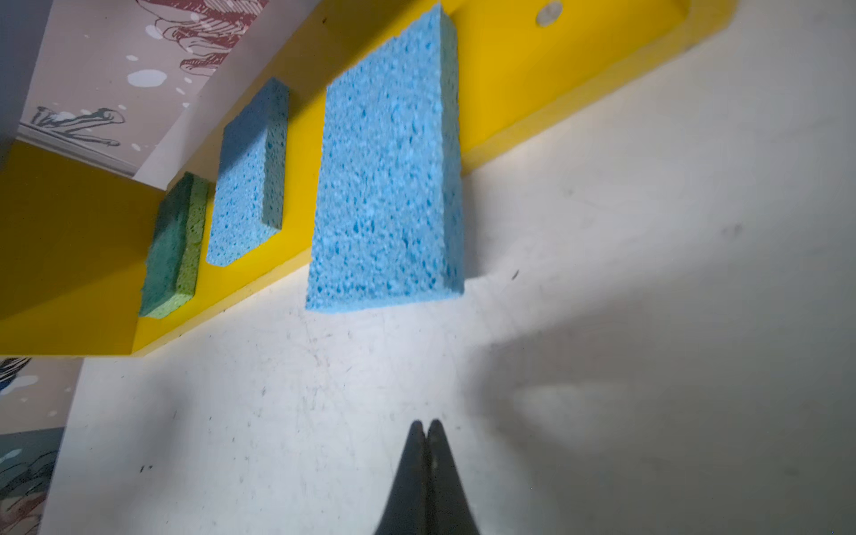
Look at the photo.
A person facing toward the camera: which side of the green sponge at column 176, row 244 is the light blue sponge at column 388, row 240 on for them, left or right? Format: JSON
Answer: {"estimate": "left"}
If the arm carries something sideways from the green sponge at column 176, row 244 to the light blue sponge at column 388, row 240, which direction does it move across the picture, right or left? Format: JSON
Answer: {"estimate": "right"}
